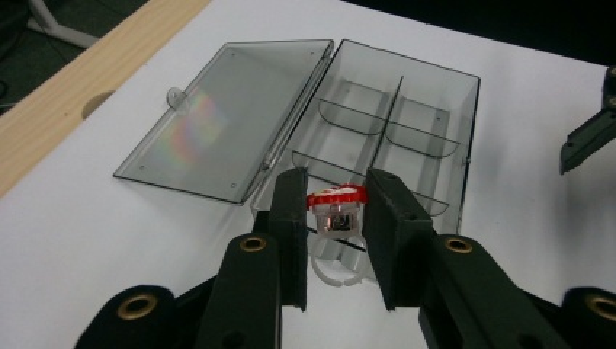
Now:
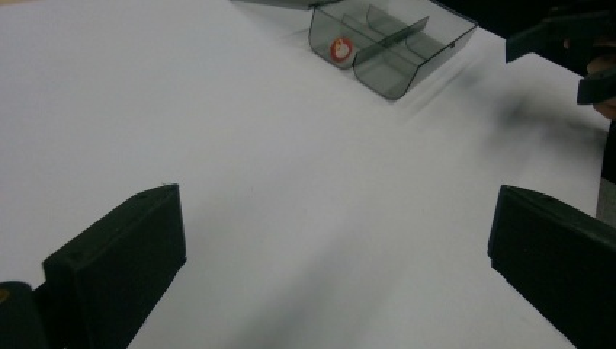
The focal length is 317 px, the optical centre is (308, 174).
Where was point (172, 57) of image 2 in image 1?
out of view
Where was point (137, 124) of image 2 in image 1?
out of view
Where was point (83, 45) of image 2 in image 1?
out of view
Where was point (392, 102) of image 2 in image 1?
hidden
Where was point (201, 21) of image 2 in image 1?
[89, 260]
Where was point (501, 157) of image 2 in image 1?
hidden
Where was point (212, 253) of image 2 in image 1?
out of view
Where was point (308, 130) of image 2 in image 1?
out of view
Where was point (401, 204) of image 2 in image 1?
out of view
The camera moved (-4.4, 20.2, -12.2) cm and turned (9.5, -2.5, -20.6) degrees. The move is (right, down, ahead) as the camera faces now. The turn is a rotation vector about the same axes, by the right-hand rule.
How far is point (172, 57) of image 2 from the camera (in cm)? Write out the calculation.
Match in image 1: out of view, so can't triangulate
Depth by eye ~ 28.7 cm
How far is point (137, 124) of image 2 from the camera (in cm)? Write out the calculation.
Match in image 1: out of view, so can't triangulate
Depth by eye ~ 23.2 cm
